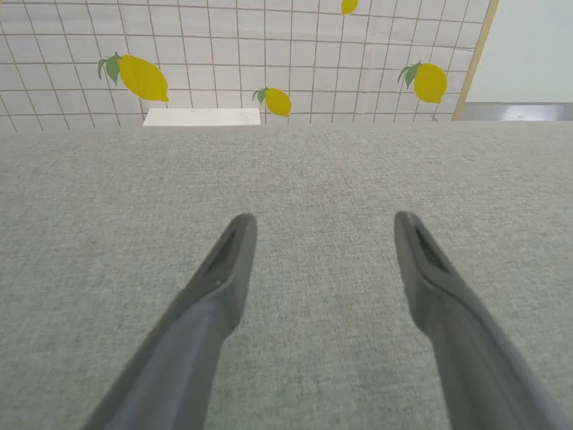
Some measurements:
> How far into the scene is the spot at 249,106, counting from the camera (cm)?
76.9 cm
> How far into the scene is the spot at 562,114, counting from the camera (cm)?
106.7 cm
> How far into the scene is the spot at 353,143, counting from the camera (cm)?
25.6 cm
> How far into the scene is the spot at 371,320, counting from the camera (cm)?
13.6 cm
> How far into the scene is the spot at 564,313, counting from the camera (cm)?
13.8 cm
> How far into the scene is the spot at 264,100, counting from the camera (cm)?
76.1 cm
> Range to the spot at 72,195 (cm)?
20.2 cm
> From the spot at 72,195, how far is the spot at 562,114 (cm)?
134.7 cm
